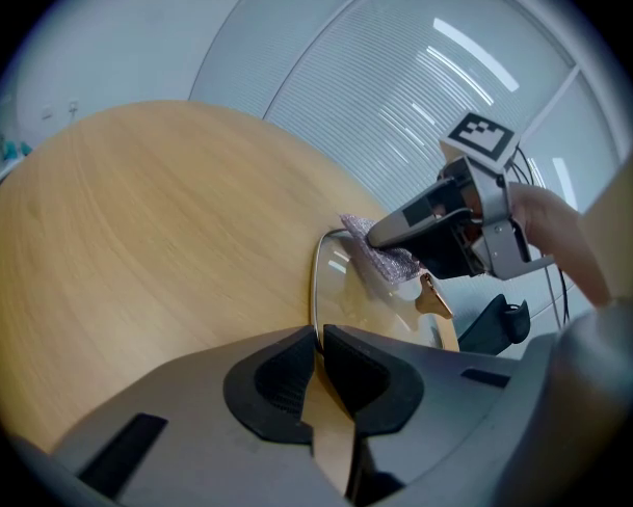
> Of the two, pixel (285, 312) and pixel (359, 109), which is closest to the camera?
pixel (285, 312)
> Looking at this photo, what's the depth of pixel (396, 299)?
228 millimeters
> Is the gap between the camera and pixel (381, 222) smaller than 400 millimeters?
yes
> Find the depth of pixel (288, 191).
228 millimeters
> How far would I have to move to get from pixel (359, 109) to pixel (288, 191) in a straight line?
682 millimeters
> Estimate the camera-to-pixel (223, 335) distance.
81 millimeters
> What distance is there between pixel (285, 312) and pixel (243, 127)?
432 millimeters
